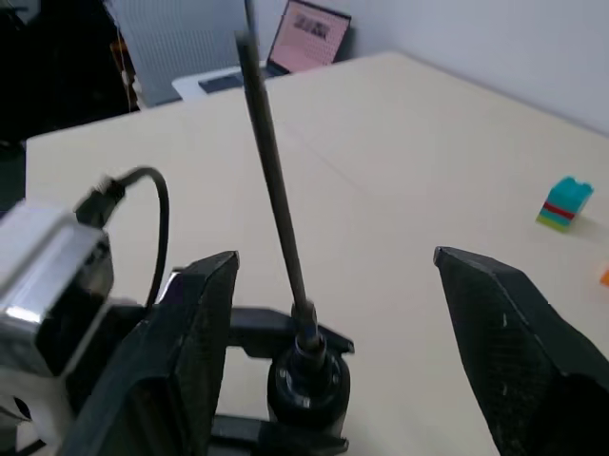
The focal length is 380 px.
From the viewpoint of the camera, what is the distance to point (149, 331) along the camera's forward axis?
6.3cm

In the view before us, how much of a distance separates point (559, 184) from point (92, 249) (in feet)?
1.404

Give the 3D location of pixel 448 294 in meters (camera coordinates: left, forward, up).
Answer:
(-0.038, 0.097, -0.017)

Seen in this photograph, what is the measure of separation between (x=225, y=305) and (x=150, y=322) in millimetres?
26

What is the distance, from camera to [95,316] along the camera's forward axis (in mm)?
139

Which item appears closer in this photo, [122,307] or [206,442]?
[206,442]

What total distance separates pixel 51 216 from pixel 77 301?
0.029 m

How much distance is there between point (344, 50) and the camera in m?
1.023

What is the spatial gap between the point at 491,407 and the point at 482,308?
1.9 centimetres

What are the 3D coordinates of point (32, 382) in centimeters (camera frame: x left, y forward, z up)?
(9.1, 12.3, -5.1)

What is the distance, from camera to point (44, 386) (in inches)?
4.92

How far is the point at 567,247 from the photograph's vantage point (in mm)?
383

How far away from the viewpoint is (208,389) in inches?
2.90

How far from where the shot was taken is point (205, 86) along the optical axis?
1.157m

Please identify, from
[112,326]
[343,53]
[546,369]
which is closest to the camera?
[546,369]

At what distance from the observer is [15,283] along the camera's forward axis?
0.344ft

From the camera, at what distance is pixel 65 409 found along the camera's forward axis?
13.6cm

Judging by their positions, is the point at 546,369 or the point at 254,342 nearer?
the point at 546,369

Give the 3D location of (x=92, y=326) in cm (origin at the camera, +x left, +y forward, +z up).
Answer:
(8.0, 14.0, -3.7)

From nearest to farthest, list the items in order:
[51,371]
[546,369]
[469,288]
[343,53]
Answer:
[546,369]
[469,288]
[51,371]
[343,53]

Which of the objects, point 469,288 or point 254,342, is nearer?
point 469,288

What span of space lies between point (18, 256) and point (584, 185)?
463mm
